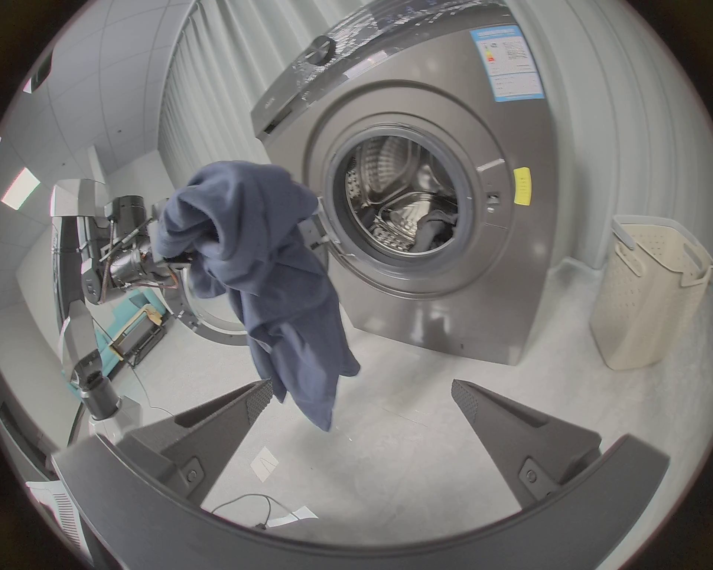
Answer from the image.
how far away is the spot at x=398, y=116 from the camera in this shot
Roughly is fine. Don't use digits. Twenty-five centimetres
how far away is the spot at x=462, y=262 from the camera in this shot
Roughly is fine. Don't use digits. Thirty-five centimetres
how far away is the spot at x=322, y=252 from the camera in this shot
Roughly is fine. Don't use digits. Fifty centimetres
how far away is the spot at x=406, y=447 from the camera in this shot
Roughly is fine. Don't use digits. Thirty-eight centimetres
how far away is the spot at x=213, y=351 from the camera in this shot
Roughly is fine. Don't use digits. One hundred eight centimetres
